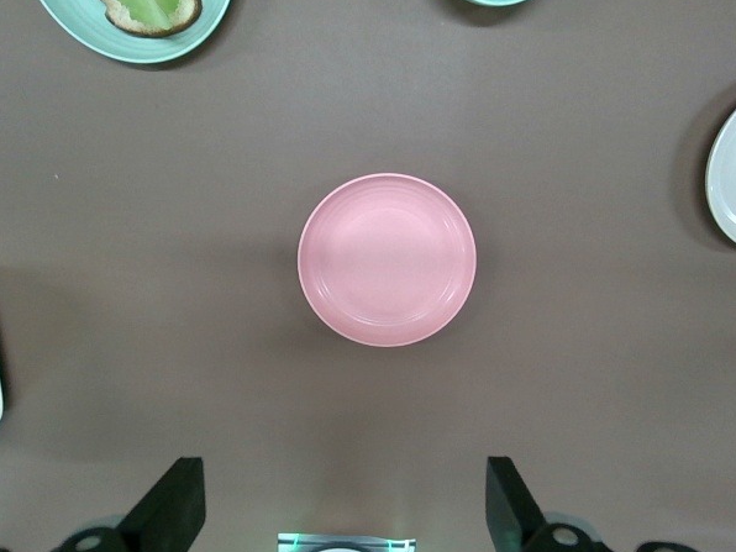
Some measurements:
what is distance between the surface at 32,540 and the surface at 516,84 -> 85.7 cm.
Need depth of the surface at 500,429 from the camera. -> 61.2 cm.
Which is the far one, the surface at 516,84 or the surface at 32,540? -> The surface at 32,540.
What distance separates the surface at 46,518 from the camera? -> 65.1 cm.
Report the depth value at the surface at 488,69. -> 50.0 cm.
